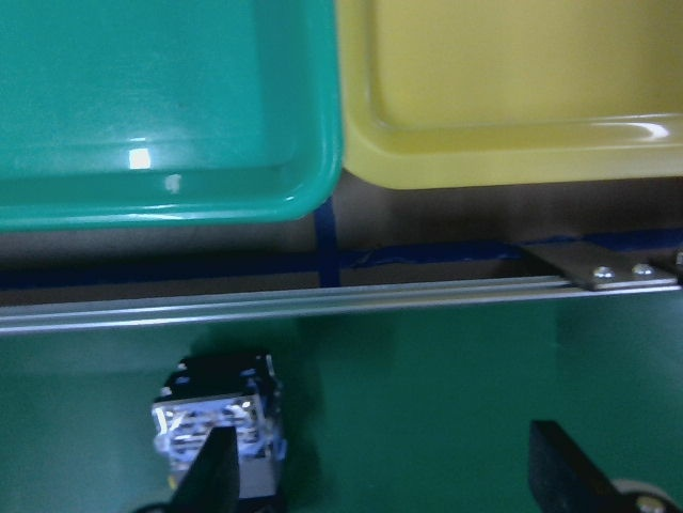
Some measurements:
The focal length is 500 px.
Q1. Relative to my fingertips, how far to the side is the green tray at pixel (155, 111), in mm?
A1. Relative to the jaws, the side-to-side position of the green tray at pixel (155, 111) is 95 millimetres to the left.

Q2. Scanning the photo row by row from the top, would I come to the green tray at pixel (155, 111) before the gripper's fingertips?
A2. Yes.

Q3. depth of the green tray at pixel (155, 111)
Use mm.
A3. Relative to the camera, the green tray at pixel (155, 111) sits at a depth of 219 millimetres.

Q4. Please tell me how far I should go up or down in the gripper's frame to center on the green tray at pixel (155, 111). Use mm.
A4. Measured in the wrist cam image, the green tray at pixel (155, 111)'s vertical distance from the end effector's aim line is 114 millimetres up.

